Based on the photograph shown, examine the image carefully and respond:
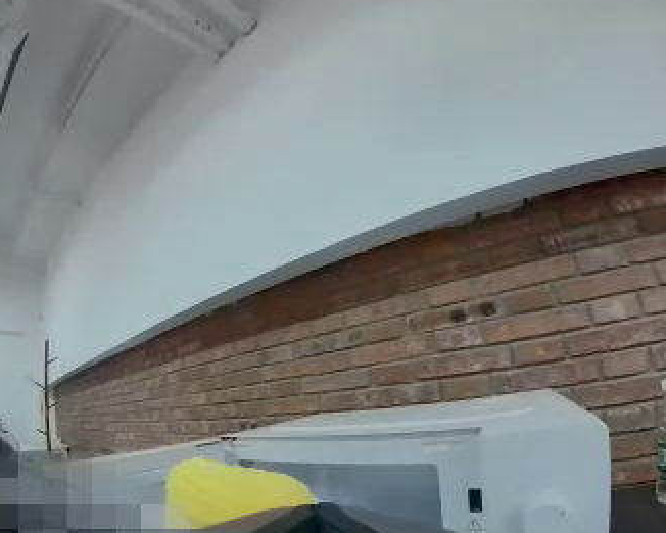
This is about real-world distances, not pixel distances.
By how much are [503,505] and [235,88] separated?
1.592m

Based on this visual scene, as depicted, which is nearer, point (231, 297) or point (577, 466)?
point (577, 466)

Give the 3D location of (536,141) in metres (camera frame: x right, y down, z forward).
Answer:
(0.422, -0.285, 0.605)

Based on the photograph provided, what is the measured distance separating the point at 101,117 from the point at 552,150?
272.0cm

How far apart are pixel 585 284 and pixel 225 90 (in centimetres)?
152.8

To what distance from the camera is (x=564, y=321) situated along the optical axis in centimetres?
58.3

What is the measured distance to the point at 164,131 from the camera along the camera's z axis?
1.665 metres

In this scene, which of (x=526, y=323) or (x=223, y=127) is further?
(x=223, y=127)

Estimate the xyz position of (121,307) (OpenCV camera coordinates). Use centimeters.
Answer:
(-115.0, 16.6, 148.8)

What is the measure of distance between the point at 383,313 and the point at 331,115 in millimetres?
606

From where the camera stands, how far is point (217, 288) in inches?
40.33

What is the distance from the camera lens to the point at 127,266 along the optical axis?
1.530m

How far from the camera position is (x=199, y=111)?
146.2 centimetres

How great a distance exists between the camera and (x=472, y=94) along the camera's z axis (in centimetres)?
71.4

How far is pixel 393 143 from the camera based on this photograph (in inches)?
31.21

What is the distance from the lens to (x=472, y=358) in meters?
0.663

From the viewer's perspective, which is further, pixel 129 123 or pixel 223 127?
pixel 129 123

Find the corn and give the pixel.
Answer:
(225, 491)
